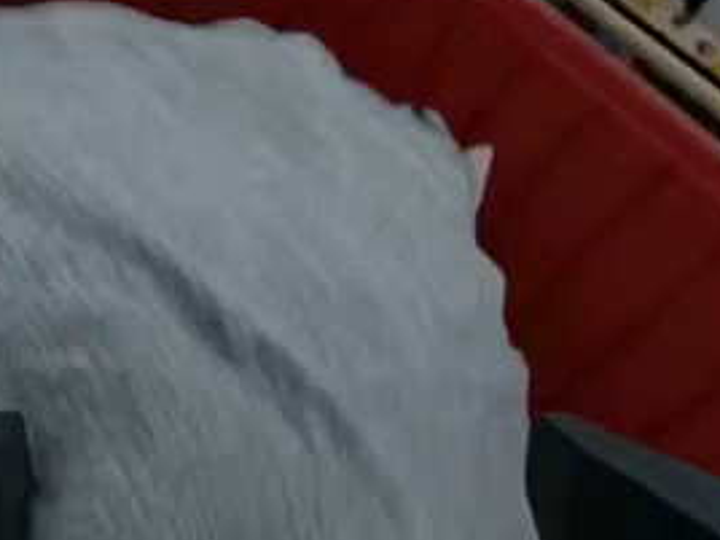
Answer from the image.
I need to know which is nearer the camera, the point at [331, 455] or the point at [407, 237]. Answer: The point at [331, 455]
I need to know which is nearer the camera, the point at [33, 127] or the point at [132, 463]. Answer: The point at [132, 463]
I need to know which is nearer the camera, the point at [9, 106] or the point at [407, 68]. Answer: The point at [9, 106]
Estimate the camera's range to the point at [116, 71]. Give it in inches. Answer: 7.3 inches
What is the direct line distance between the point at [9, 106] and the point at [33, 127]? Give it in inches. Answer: 0.3 inches
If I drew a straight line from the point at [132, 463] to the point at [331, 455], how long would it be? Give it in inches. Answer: 1.4 inches
